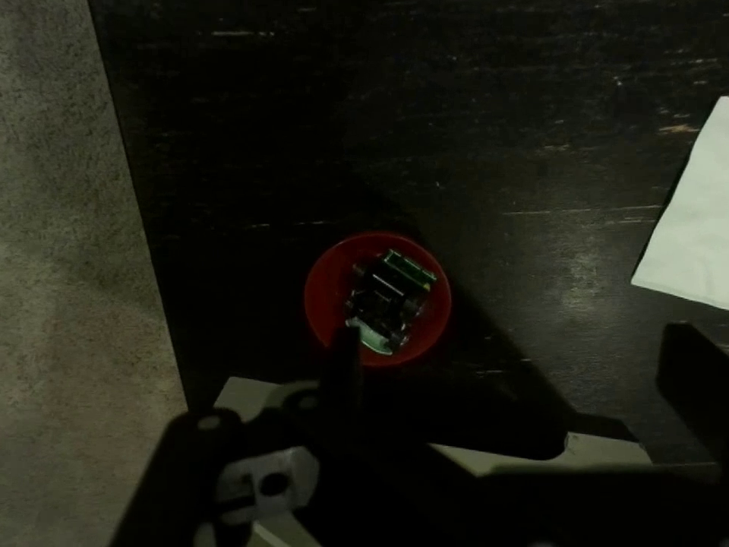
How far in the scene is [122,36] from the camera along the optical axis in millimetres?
442

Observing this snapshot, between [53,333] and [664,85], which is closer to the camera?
[664,85]

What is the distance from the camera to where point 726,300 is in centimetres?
46.6

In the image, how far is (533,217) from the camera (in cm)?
45.9

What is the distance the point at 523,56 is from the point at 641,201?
0.154 metres

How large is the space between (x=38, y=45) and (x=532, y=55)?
80.2cm

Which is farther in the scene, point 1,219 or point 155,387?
point 155,387

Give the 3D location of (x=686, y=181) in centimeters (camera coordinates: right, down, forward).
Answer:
(26.1, -7.4, 43.3)

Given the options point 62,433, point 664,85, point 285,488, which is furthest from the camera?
point 62,433

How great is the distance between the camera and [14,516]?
4.167 feet

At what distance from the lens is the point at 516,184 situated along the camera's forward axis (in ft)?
1.476

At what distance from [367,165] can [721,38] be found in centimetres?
28.2

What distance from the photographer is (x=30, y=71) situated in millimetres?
905

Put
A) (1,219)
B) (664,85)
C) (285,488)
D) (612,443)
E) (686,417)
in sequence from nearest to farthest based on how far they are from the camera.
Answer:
(285,488) → (686,417) → (664,85) → (612,443) → (1,219)

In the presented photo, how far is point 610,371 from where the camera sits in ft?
1.662

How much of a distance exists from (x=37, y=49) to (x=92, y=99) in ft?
0.324

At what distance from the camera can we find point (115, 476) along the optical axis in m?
1.202

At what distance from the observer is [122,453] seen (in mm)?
1178

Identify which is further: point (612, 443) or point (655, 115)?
point (612, 443)

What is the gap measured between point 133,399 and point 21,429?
253mm

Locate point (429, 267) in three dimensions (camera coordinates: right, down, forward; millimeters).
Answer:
(52, -5, 442)

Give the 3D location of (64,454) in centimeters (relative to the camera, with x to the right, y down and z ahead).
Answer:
(-61.1, 37.2, 119.5)

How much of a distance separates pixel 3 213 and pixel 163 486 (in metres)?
1.077
